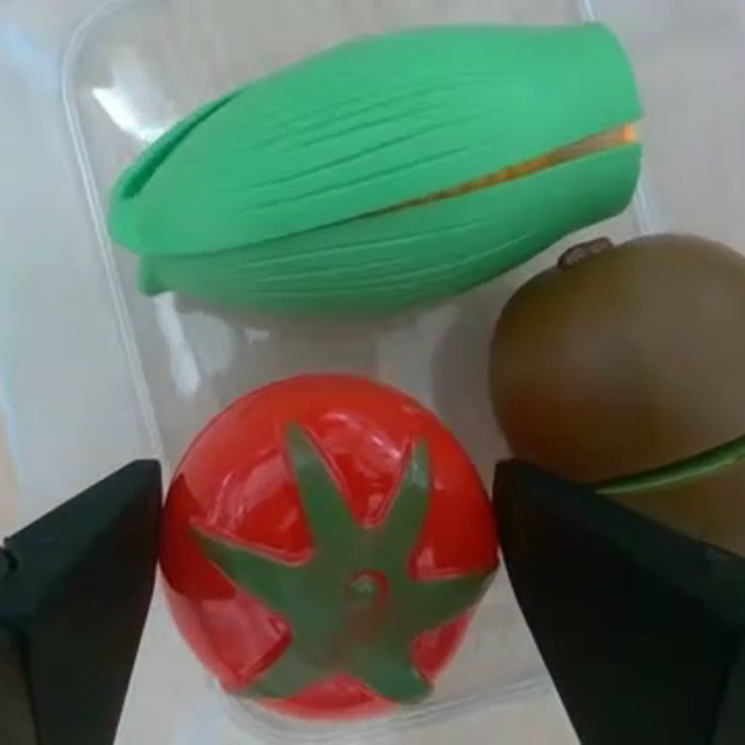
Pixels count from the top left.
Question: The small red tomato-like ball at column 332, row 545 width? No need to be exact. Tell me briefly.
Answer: The width of the small red tomato-like ball at column 332, row 545 is 5 centimetres.

